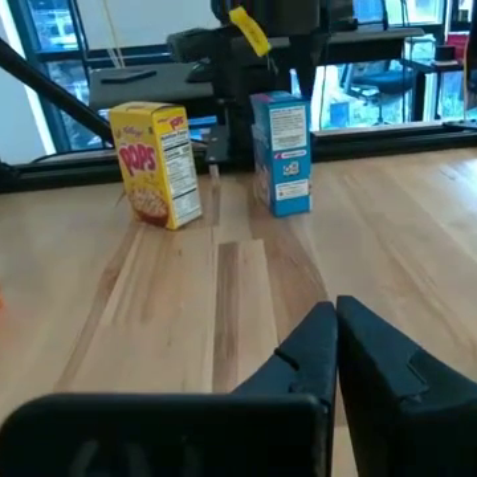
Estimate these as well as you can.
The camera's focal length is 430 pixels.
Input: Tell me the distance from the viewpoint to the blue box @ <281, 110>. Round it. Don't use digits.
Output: forty-two centimetres
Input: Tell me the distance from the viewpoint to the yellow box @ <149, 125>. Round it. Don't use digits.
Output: forty-one centimetres
